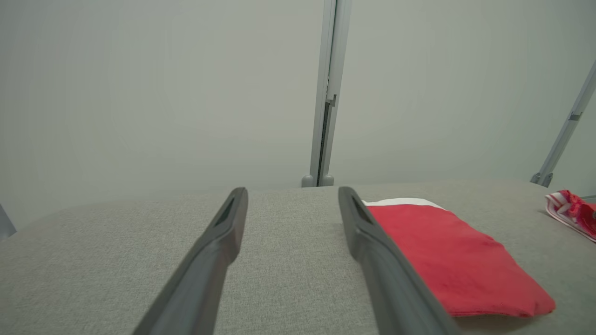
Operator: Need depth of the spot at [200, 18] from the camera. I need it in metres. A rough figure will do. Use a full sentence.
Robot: The spot at [200, 18] appears at a camera distance of 0.54 metres.
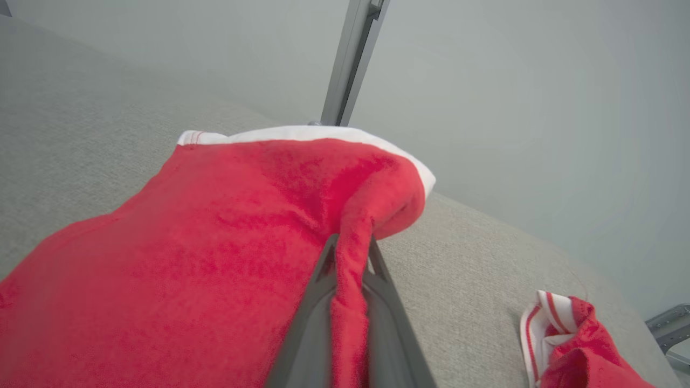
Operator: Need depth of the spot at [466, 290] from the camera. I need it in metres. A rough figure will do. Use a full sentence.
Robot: The spot at [466, 290] appears at a camera distance of 0.20 metres.
